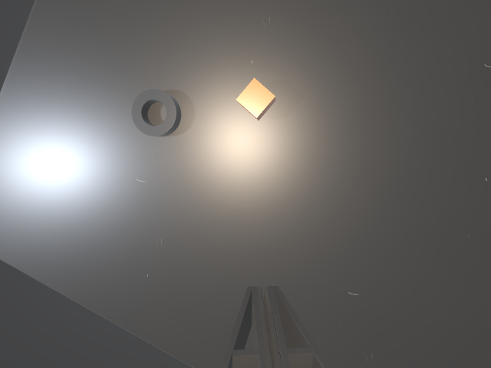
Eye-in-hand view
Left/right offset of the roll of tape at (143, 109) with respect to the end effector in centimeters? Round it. left: 12
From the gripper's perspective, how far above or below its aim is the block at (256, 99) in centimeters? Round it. up: 4
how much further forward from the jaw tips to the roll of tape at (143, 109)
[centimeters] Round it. 32
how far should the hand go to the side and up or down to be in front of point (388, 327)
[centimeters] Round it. right: 19; down: 23
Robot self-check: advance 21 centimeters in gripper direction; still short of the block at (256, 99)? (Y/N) Y
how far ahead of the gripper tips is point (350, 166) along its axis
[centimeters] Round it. 28
